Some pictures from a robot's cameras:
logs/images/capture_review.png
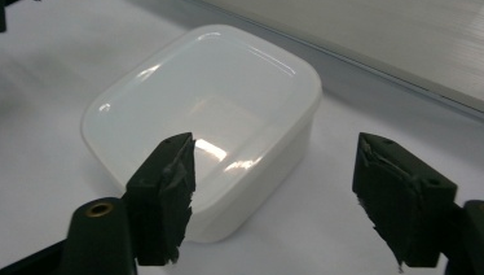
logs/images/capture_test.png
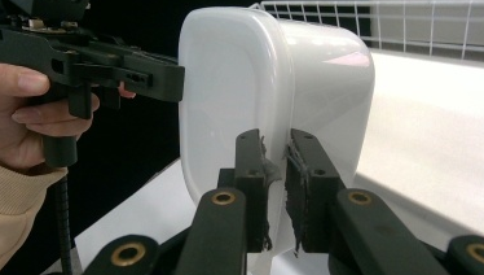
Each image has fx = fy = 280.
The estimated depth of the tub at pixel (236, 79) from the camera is 14.0 centimetres.
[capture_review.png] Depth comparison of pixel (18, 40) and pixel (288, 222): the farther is pixel (18, 40).
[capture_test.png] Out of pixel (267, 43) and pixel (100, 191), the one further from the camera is pixel (100, 191).
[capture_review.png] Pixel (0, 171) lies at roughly 23.8 centimetres from the camera.
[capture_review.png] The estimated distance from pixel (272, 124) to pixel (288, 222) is 7.3 centimetres.
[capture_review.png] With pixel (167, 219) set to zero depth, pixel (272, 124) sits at 7.7 centimetres.
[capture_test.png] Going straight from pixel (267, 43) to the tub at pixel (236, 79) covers 3.8 centimetres.
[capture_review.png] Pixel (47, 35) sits 34.3 centimetres from the camera.
